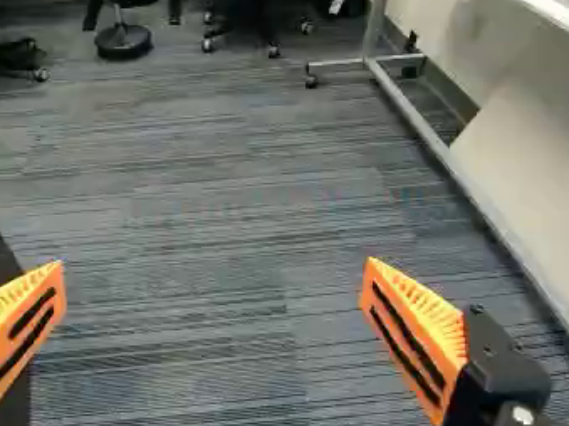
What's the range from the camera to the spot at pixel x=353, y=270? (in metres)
1.26 metres.
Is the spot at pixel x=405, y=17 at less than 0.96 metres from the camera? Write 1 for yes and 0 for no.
0
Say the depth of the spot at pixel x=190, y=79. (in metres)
1.92 metres.
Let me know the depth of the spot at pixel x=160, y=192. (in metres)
1.40 metres.
